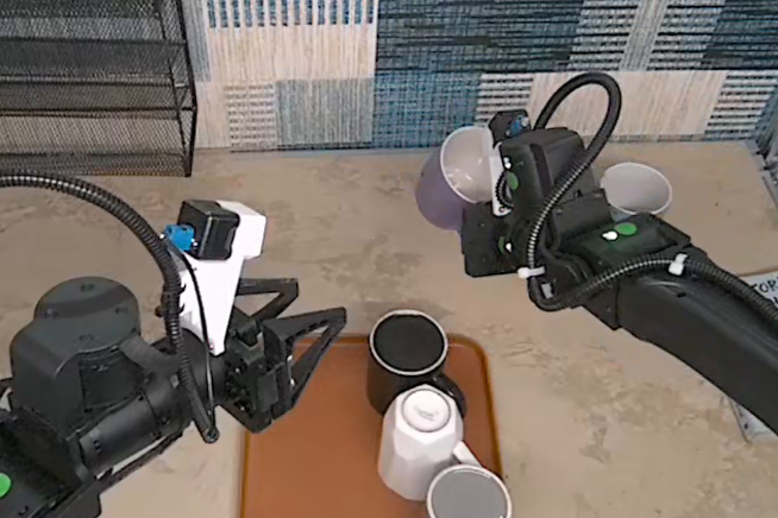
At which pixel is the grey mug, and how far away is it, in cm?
(469, 509), 79.3 cm
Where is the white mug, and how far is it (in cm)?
(422, 425), 84.8 cm
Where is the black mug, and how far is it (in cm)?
(407, 346), 92.2 cm
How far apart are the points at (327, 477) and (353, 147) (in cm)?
50.9
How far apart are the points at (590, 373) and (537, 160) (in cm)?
40.5
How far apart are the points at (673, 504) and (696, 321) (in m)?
0.41
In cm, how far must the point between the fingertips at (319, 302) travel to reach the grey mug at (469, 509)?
27.1
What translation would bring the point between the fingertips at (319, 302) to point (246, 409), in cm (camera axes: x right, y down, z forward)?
-4.7, 6.4, -7.5
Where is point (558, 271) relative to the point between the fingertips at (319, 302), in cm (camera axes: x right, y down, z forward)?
17.7, -2.2, 1.4
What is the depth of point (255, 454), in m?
0.95
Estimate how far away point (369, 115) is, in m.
1.23
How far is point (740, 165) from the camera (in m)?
1.25
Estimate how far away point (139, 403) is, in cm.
54.8
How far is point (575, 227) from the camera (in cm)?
69.5
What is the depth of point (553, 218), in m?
0.69
